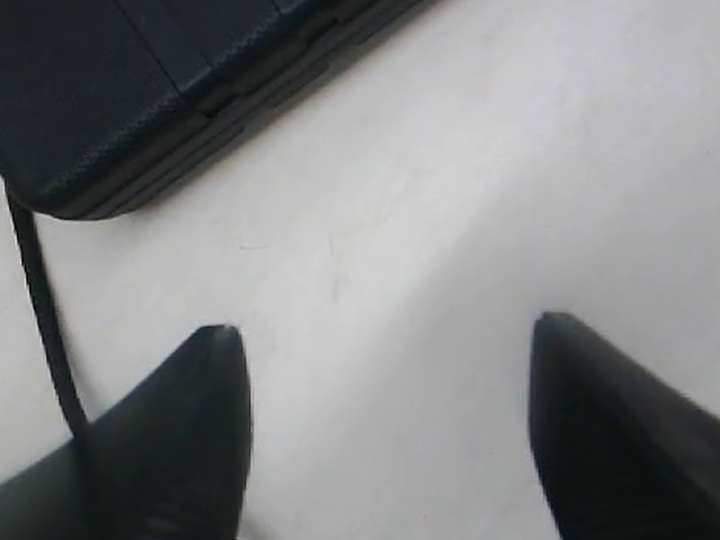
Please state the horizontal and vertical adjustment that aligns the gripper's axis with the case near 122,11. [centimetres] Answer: Left by 7.7 centimeters, then up by 4.7 centimeters.
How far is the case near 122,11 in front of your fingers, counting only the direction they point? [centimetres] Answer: ~12.6 centimeters.
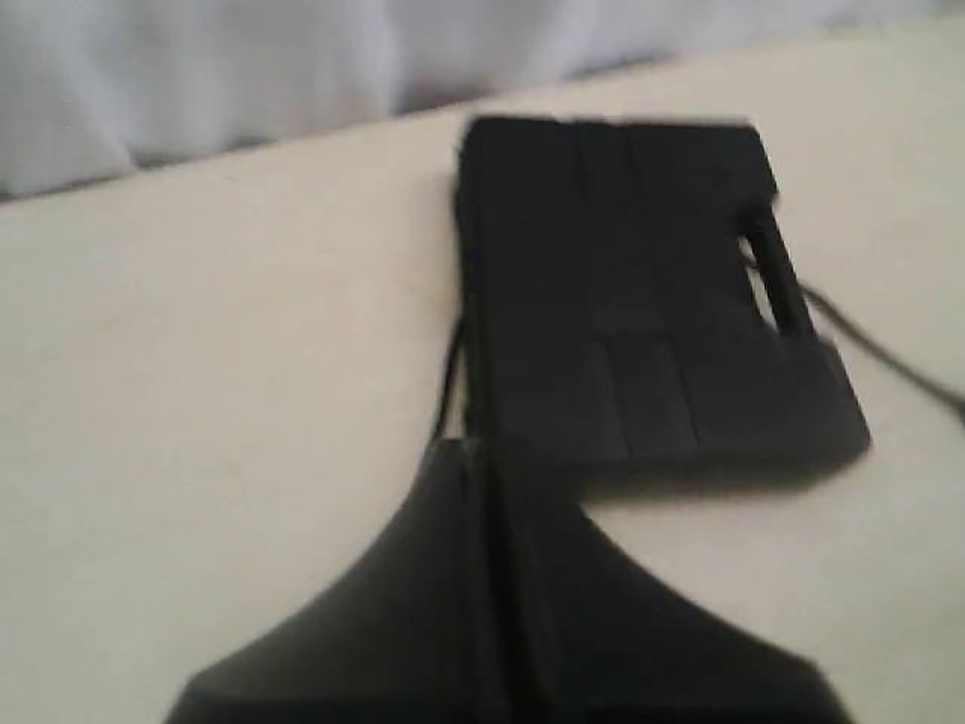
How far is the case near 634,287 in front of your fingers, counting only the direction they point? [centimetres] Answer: ~31.1 centimeters.
